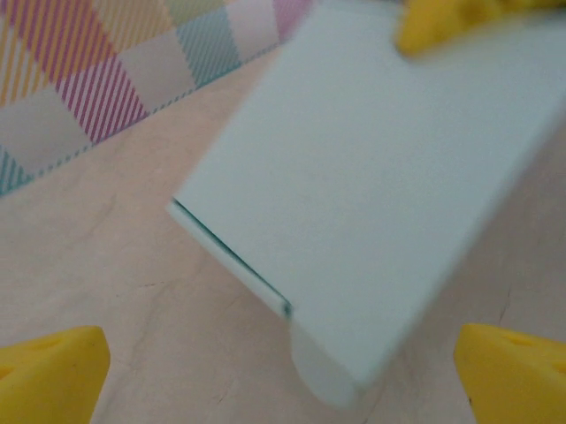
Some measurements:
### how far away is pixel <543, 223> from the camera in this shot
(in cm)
26.1

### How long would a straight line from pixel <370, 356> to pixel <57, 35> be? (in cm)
47.5

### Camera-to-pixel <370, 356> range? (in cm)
11.5

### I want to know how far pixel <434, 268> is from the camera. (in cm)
11.6

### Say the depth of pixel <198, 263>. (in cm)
29.6

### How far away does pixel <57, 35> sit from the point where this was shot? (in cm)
39.7

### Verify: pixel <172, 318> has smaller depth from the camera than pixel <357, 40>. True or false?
false

